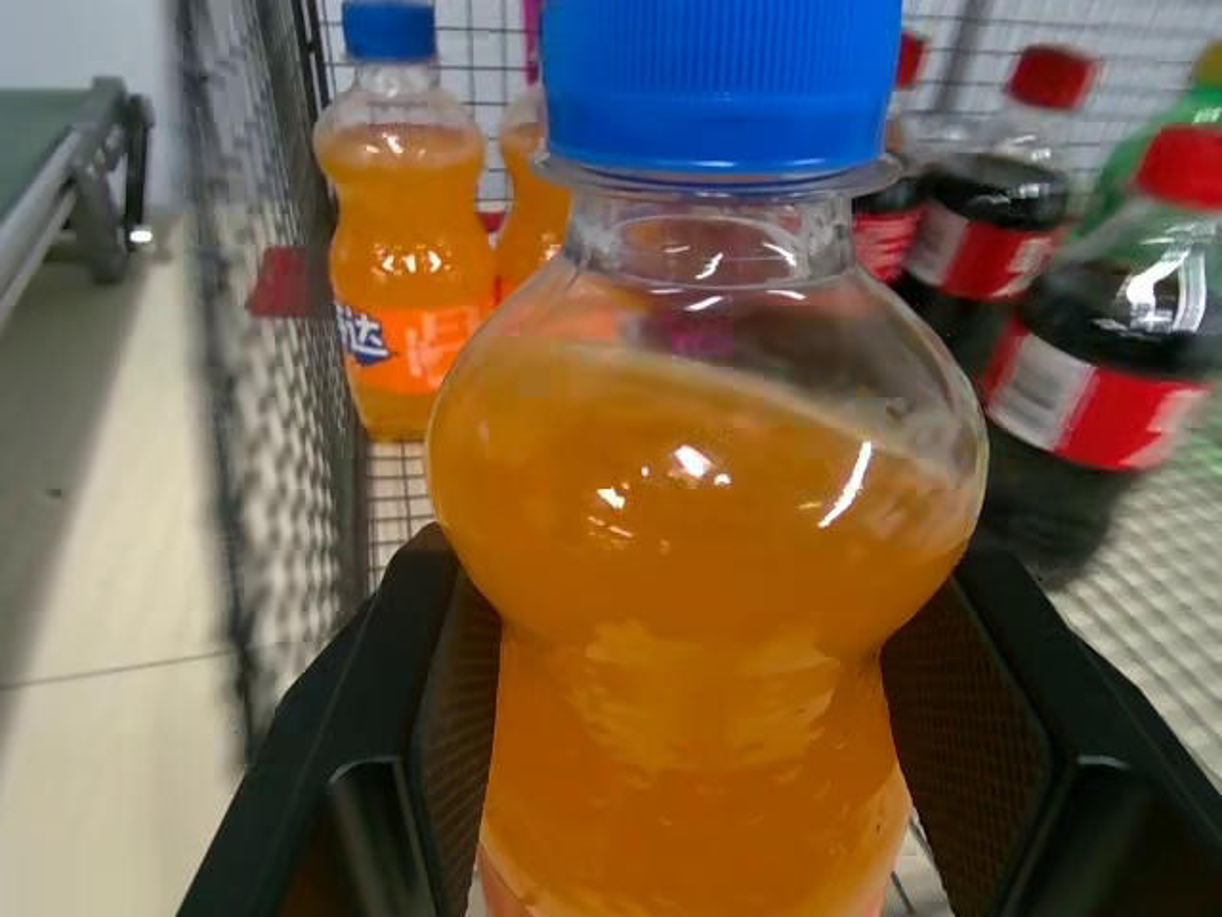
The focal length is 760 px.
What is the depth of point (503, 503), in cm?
6.9
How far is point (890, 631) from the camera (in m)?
0.075
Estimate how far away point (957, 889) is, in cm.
7.0
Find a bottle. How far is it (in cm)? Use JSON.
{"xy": [707, 574], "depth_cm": 6.4}
